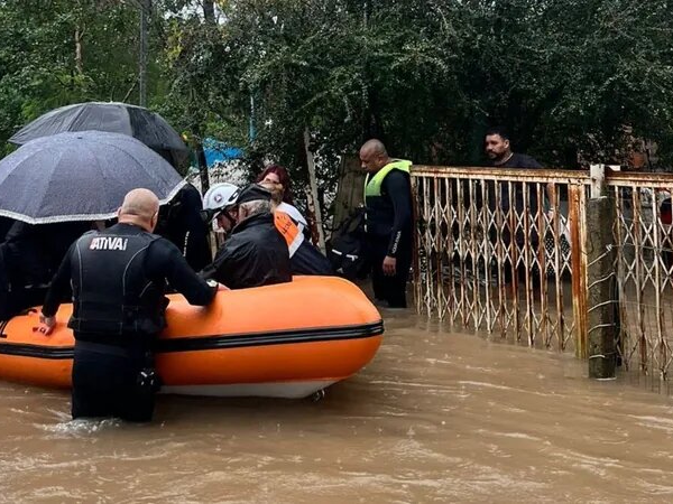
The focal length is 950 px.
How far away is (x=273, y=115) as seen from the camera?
9391mm

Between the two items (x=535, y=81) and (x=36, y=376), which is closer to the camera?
(x=36, y=376)

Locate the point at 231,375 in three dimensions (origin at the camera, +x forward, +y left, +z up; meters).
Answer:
(5.55, 0.61, -0.73)

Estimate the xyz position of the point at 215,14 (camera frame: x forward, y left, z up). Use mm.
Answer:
(10564, 1344, 2658)

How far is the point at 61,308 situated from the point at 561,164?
599 centimetres

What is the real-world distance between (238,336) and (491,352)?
7.91 feet

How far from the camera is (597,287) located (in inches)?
239

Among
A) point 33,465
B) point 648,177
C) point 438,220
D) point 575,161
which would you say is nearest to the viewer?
point 33,465

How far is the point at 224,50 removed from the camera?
31.1 ft

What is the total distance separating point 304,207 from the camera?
10270mm

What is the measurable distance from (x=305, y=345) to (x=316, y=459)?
788 millimetres

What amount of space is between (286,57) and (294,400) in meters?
4.02

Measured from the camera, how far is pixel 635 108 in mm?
9527

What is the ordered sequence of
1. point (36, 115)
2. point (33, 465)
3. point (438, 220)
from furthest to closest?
point (36, 115) → point (438, 220) → point (33, 465)

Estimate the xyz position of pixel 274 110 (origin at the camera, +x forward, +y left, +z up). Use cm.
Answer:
(929, 61, 139)

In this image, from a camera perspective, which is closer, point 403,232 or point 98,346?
point 98,346

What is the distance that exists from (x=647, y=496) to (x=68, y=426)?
3.15 m

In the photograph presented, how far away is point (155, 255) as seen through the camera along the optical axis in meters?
5.18

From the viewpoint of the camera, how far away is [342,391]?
6.07 m

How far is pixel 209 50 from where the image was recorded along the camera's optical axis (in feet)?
30.9

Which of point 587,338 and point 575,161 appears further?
point 575,161

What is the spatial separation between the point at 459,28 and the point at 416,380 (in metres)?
4.11

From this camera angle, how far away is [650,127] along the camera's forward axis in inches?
393
